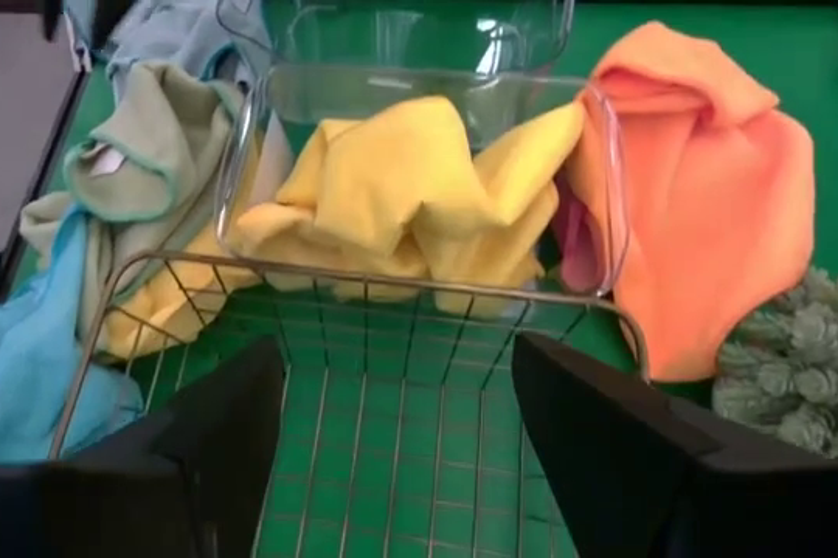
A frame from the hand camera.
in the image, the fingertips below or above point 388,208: Below
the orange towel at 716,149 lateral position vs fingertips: Right 10 in
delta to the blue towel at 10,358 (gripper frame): Left 9 in, down 4 in and forward 7 in
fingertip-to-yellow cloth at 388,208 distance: 7 in
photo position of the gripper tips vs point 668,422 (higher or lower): Higher
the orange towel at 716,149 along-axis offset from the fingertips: 11 in
